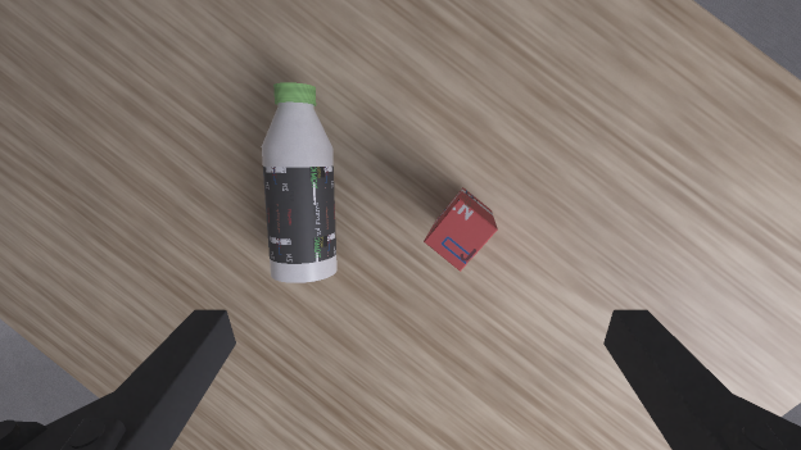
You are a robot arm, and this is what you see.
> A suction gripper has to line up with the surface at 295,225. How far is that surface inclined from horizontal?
17°.
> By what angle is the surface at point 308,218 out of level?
38°.
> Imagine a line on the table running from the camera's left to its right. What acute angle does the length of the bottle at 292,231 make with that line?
90°.
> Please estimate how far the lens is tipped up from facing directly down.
16°.
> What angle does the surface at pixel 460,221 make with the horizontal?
0°.
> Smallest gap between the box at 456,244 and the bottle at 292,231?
8.0 cm.
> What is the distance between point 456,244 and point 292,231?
12.4 cm.
